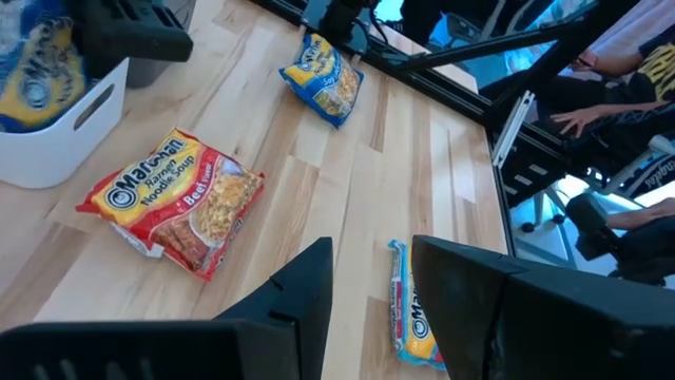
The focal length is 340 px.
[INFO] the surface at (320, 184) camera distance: 43.1 centimeters.
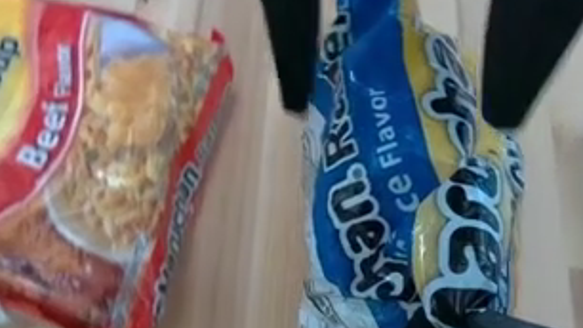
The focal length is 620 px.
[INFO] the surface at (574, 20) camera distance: 9.2 centimeters.
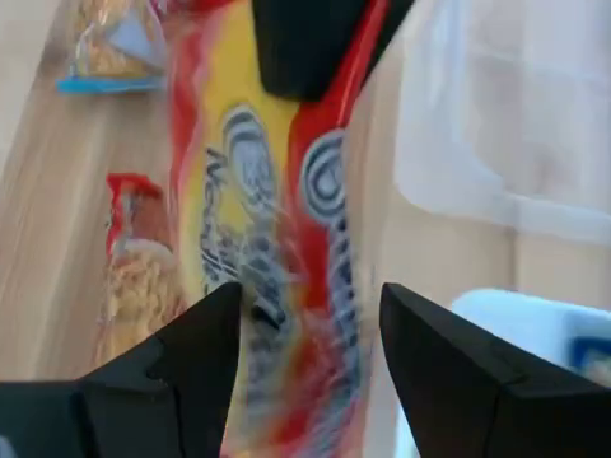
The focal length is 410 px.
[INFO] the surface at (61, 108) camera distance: 22.4 centimeters.
